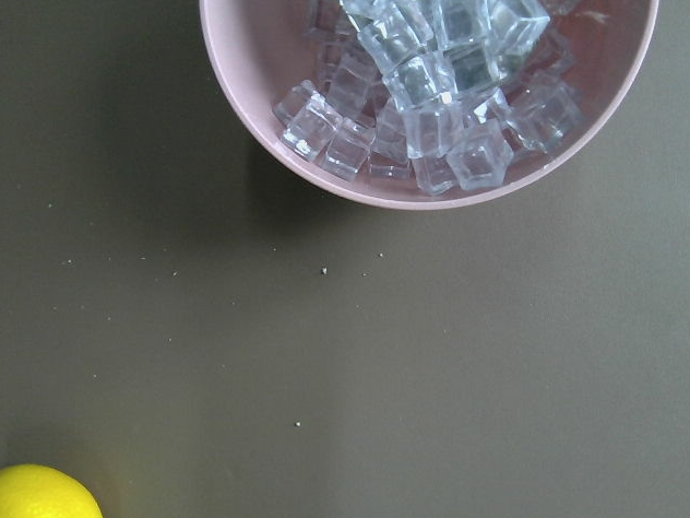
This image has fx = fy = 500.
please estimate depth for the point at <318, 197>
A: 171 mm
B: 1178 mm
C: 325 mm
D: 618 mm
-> C
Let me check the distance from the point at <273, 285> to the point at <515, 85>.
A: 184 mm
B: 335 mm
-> A
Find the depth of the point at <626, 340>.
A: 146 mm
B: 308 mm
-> B
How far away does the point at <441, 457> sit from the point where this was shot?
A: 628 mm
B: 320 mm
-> B
